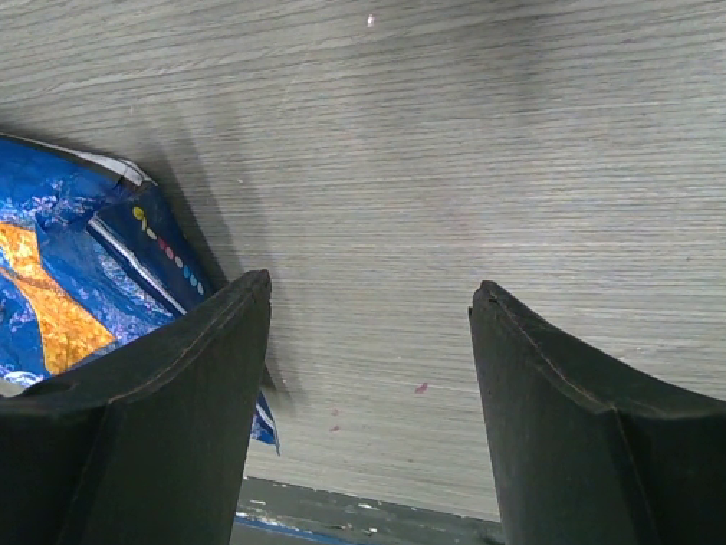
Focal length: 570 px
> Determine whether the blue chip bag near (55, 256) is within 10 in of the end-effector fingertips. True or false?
true
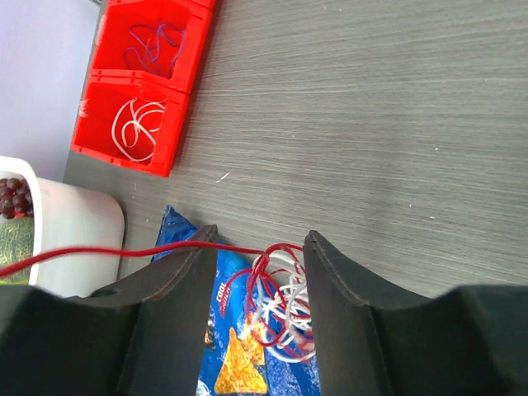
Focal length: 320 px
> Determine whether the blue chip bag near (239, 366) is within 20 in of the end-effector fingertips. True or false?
true
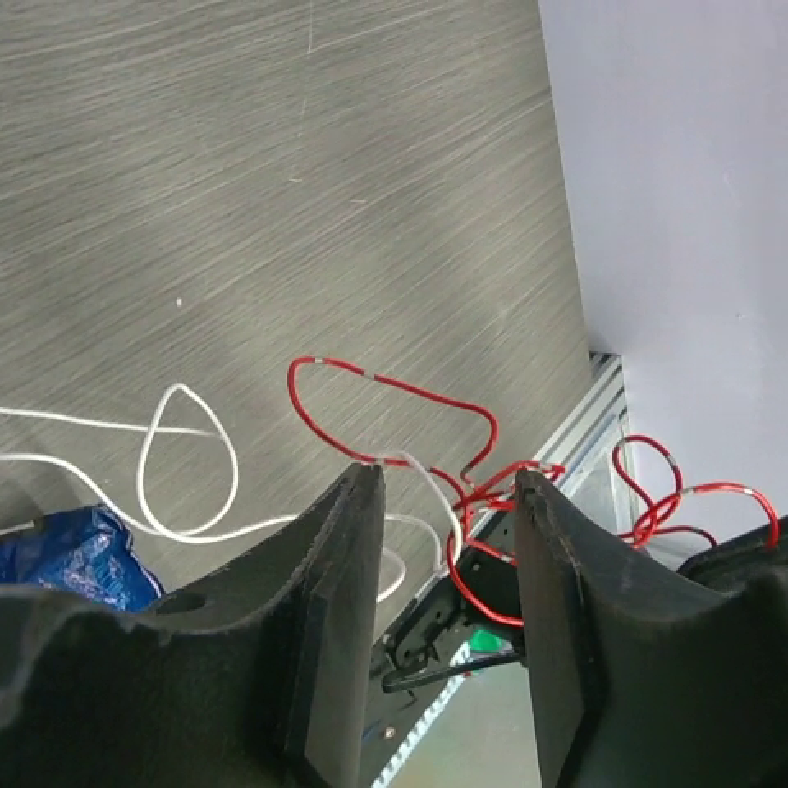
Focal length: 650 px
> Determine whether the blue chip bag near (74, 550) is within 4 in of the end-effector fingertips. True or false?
false
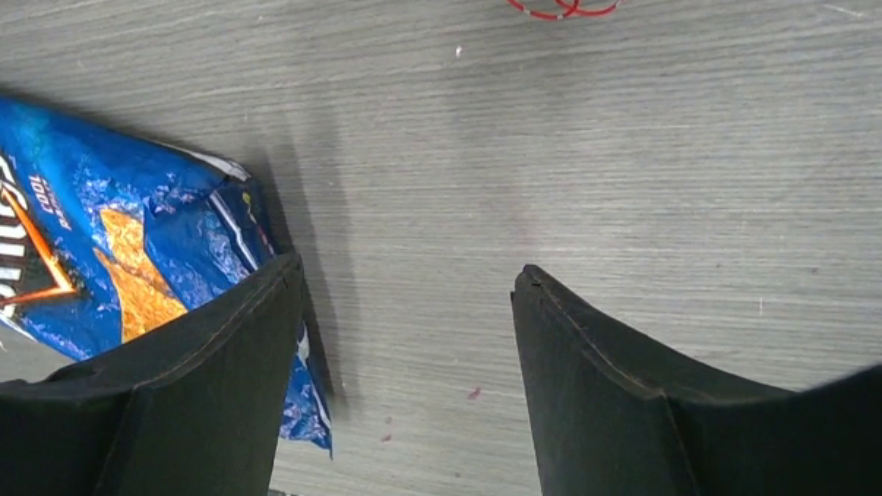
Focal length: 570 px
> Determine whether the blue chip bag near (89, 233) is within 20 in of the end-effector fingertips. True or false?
true
